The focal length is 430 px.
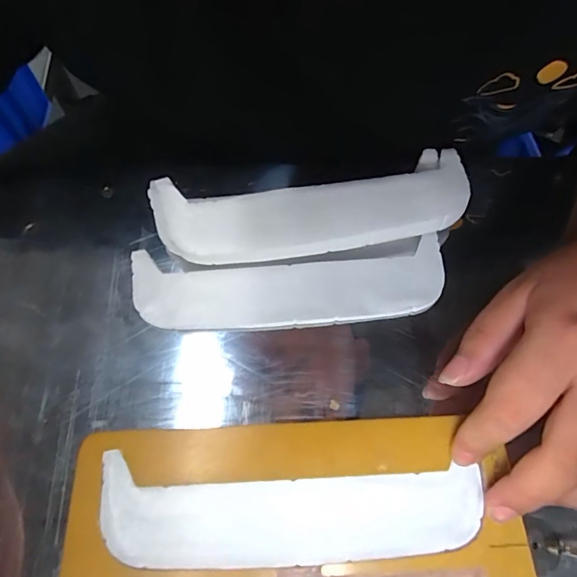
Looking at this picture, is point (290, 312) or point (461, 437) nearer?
point (461, 437)

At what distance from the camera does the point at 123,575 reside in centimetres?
20.7

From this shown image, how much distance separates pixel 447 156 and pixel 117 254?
0.227m

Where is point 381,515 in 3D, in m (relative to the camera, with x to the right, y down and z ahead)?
(0.047, 0.114, 0.219)

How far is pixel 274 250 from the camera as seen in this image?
0.267m

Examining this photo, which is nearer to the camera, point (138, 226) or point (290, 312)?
point (290, 312)

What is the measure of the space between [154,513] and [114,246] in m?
0.164

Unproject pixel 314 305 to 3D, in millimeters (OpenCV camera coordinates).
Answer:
(16, 10, 267)

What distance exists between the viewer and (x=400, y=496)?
0.224 meters

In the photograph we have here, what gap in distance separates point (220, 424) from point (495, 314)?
16.2 centimetres

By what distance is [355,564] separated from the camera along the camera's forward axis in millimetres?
210

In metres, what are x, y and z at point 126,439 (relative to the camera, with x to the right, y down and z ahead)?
(-0.087, 0.082, 0.234)

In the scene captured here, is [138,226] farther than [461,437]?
Yes

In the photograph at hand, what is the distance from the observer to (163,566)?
0.686ft

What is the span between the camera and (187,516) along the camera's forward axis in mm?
218

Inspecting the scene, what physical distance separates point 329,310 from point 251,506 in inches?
4.58

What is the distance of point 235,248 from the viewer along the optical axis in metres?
0.265

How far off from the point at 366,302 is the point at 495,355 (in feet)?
0.257

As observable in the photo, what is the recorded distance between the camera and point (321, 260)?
0.280 metres

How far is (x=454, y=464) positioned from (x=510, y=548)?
43 mm

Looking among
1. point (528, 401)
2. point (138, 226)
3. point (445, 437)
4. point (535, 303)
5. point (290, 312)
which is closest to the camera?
point (528, 401)

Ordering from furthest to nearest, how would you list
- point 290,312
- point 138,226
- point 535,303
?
point 138,226
point 290,312
point 535,303

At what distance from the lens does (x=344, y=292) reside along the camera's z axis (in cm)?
27.3
